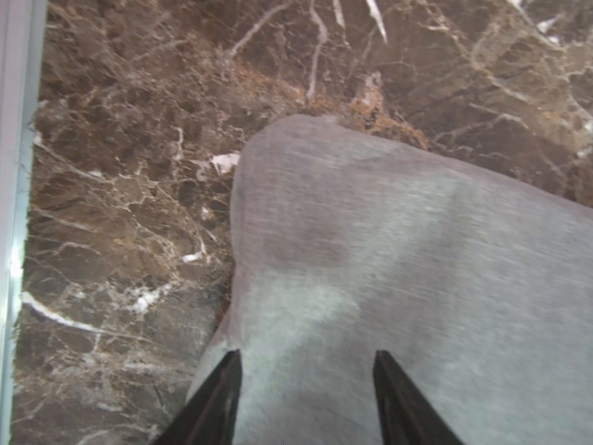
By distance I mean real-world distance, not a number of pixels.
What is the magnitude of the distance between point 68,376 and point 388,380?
7.60 inches

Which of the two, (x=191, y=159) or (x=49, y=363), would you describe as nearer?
(x=191, y=159)

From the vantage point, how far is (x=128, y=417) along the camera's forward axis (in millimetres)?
169

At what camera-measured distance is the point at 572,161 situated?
0.454 feet

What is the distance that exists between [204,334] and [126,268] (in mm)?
57

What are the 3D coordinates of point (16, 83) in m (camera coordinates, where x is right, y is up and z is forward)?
(-0.133, 0.062, 0.124)

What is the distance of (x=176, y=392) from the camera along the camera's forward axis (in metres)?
0.165

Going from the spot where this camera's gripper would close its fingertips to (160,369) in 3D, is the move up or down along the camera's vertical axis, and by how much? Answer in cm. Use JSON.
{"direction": "down", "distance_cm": 3.7}

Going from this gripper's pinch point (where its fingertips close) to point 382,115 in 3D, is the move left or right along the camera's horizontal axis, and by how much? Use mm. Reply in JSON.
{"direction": "right", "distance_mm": 41}

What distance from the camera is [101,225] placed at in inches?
5.50

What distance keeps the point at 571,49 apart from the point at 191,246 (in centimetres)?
22.8

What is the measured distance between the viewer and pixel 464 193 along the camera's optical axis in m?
0.141

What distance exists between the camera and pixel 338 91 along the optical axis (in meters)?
0.127

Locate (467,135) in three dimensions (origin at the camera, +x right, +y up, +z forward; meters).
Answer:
(0.095, 0.045, 0.134)

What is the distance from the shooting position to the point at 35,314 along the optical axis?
151 millimetres

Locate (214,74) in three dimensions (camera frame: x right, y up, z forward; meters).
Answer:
(-0.040, 0.068, 0.124)

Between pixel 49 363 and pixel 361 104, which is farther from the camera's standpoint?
pixel 49 363

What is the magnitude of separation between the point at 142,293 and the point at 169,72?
0.113m

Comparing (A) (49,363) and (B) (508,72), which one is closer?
(B) (508,72)

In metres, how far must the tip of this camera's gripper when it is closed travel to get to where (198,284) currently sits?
0.083

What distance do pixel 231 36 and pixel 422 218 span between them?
134mm

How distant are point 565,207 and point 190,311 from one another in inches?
9.22

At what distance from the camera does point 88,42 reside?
120 mm

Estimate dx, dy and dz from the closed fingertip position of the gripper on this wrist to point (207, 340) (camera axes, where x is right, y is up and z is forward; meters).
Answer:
(-0.059, -0.018, 0.062)

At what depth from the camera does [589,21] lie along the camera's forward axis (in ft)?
0.401
